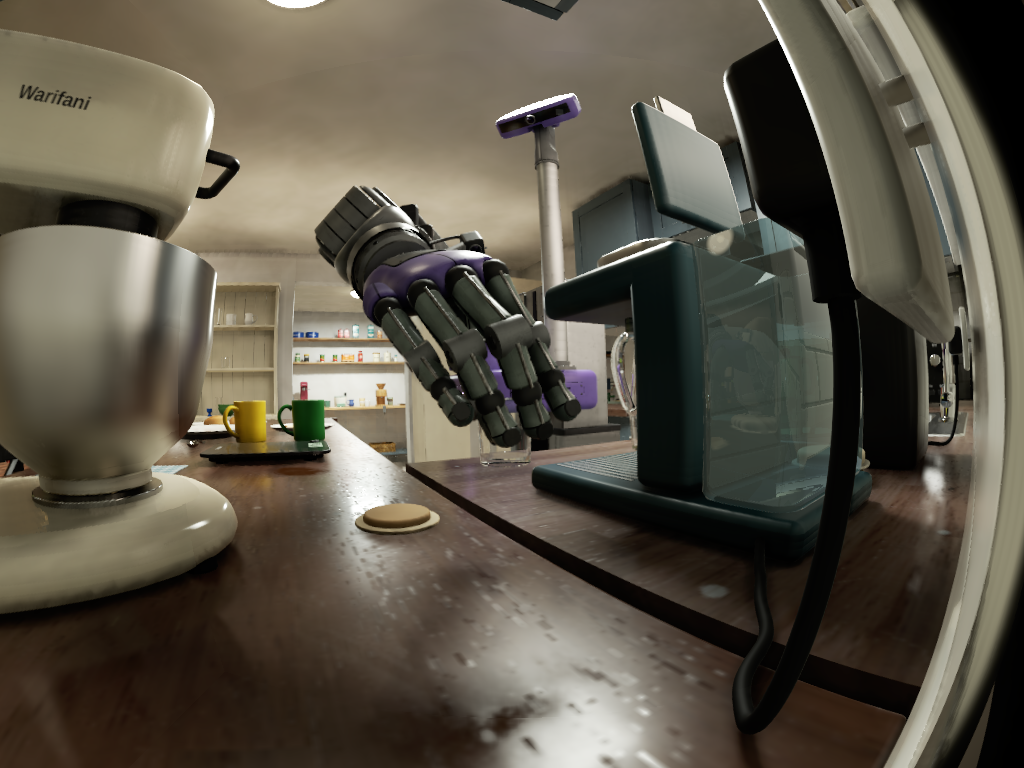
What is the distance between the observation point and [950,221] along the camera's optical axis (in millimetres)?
447

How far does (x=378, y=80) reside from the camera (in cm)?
136.6

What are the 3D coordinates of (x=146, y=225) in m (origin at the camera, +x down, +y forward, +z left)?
(-0.110, 0.204, 0.254)

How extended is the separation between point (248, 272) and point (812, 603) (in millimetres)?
3965

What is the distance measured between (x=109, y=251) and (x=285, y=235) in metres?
3.339

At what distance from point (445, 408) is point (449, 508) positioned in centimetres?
19.9

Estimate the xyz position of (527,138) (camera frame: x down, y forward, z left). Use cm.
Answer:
(-124.3, 190.7, -7.8)

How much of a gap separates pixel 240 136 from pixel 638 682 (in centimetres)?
236.8

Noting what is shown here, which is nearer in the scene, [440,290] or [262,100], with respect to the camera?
[440,290]

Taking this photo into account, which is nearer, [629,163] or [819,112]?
[819,112]

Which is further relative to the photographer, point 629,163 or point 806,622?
point 629,163

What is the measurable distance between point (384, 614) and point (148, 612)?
120 mm

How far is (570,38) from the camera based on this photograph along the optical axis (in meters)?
1.185

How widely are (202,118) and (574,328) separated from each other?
3.039ft

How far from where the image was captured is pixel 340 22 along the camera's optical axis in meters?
1.003

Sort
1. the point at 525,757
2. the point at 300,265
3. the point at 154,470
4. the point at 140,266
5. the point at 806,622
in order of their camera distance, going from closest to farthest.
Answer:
the point at 806,622 → the point at 525,757 → the point at 140,266 → the point at 154,470 → the point at 300,265

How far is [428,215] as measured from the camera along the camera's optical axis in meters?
2.835

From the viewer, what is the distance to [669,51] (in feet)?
3.938

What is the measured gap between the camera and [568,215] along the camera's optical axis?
2.922 metres

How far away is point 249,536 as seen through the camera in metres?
0.254

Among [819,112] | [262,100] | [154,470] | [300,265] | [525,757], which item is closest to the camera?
[819,112]

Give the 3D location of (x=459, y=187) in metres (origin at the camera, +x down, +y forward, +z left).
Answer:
(-1.219, 2.434, 0.326)

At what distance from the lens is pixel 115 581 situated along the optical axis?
0.406ft
